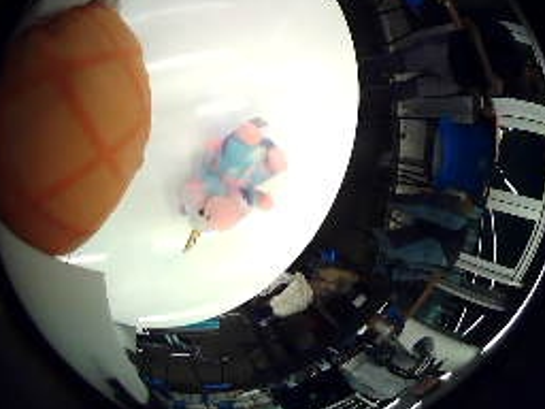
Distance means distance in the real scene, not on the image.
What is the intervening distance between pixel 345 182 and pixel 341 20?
4.494 feet

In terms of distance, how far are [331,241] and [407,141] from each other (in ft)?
5.542

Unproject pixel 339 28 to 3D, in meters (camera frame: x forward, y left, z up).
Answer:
(0.181, -0.154, 0.362)

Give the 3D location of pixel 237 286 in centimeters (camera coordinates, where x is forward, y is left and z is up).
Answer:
(31.0, 6.8, -16.8)

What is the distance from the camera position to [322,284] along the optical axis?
100.2 centimetres

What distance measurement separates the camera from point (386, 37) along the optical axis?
0.953 meters

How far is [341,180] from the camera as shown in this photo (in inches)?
12.56

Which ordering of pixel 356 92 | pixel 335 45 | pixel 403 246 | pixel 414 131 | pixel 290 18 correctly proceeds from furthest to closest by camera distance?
1. pixel 414 131
2. pixel 403 246
3. pixel 356 92
4. pixel 335 45
5. pixel 290 18

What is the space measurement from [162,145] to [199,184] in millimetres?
80

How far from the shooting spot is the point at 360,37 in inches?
35.55

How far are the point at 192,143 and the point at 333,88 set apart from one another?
10.64 inches

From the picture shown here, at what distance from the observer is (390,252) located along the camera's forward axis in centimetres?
92.0

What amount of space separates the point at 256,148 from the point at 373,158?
1.801 m

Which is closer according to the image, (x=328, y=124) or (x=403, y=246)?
(x=328, y=124)

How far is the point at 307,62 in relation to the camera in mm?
196

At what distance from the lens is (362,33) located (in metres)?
0.888

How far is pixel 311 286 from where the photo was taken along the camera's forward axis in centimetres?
107.9

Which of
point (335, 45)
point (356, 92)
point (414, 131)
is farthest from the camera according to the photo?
point (414, 131)

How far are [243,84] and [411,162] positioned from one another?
84.65 inches

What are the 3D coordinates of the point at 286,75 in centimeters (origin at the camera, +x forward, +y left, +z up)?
(19.4, -2.3, 20.0)

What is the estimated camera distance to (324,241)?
1.567 m

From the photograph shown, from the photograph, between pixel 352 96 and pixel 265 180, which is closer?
pixel 265 180

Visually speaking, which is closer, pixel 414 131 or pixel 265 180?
pixel 265 180
